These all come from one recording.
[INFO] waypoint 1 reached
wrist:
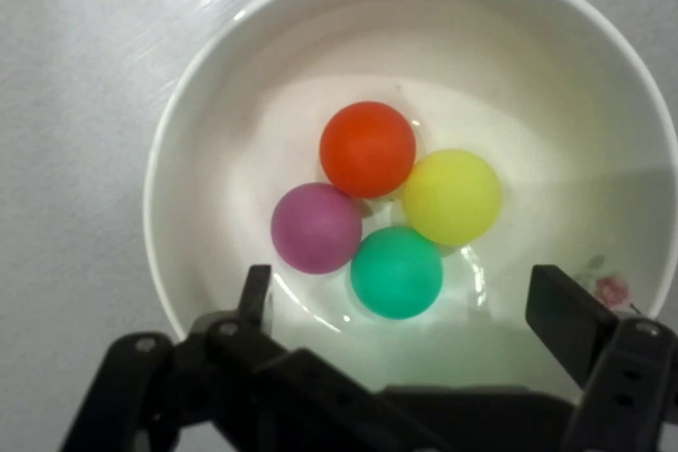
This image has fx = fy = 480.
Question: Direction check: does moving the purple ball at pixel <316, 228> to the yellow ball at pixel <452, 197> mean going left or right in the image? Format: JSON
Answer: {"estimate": "right"}

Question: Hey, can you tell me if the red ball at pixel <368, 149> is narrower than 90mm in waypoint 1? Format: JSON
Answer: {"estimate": true}

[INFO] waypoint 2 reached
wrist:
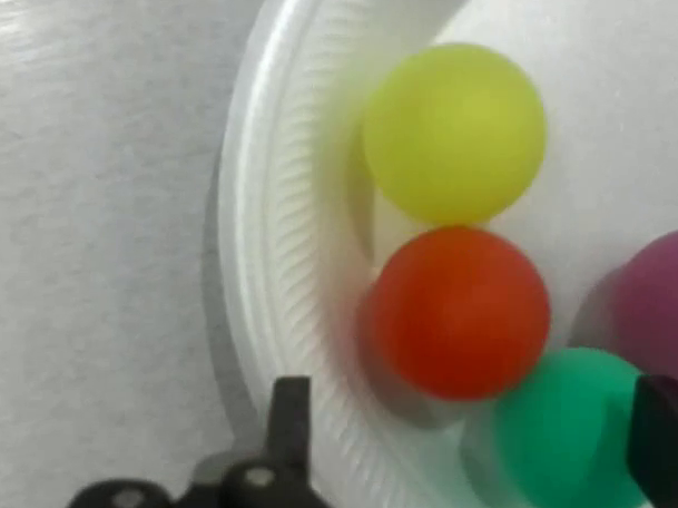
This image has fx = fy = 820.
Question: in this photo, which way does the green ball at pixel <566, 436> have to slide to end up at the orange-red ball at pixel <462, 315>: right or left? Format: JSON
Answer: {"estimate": "left"}

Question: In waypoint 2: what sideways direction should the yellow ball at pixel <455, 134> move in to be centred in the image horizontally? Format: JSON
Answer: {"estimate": "left"}

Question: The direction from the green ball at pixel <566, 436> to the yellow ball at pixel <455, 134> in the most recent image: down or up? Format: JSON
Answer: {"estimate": "up"}

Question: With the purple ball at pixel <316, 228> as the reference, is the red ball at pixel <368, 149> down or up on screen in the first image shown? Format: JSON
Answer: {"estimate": "up"}

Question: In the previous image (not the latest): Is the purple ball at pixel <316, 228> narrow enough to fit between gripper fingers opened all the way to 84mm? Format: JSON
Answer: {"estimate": true}

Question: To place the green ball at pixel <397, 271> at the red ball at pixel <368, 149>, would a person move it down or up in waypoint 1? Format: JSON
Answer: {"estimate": "up"}

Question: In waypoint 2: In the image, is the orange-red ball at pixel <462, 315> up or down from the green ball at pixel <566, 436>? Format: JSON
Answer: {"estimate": "up"}

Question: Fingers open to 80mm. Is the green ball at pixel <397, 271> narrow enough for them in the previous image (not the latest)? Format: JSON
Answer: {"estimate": true}

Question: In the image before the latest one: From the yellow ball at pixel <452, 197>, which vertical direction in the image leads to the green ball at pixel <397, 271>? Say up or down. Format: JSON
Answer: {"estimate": "down"}

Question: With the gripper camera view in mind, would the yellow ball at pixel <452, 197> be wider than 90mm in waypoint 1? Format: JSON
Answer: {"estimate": false}

